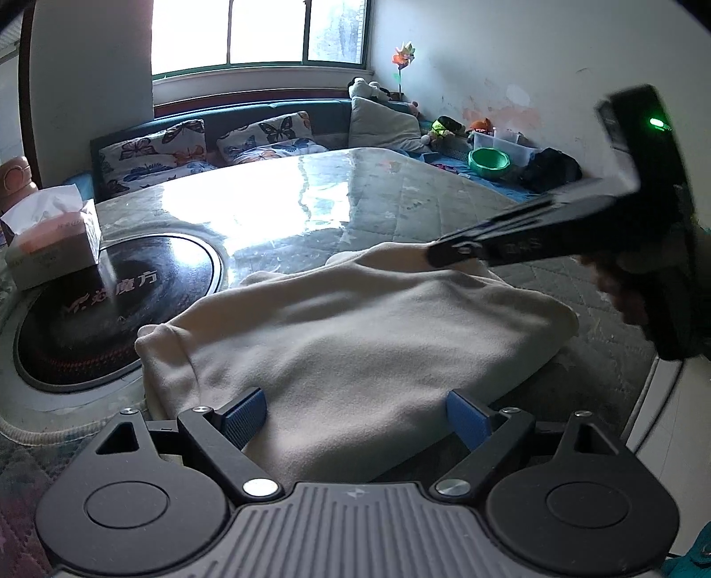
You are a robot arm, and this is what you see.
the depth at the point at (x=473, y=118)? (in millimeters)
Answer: 2055 mm
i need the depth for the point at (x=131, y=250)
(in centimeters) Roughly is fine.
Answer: 31 cm
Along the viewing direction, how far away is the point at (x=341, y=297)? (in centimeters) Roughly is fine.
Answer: 23 cm
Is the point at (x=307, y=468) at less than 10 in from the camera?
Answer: Yes
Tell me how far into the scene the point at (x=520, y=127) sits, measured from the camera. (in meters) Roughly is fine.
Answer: 1.80 m
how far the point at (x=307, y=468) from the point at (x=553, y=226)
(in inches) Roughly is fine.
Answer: 6 in
